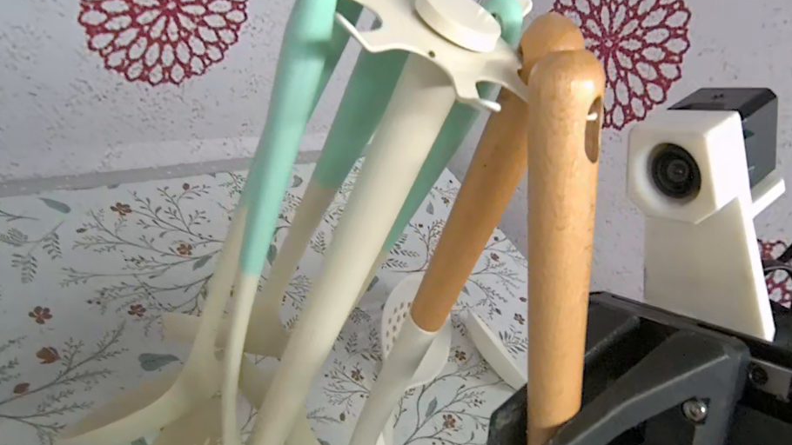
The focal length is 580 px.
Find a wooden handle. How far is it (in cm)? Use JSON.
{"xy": [569, 82], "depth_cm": 14.9}
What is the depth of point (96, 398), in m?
0.468
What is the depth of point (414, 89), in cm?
18.1
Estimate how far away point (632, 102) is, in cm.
76.1
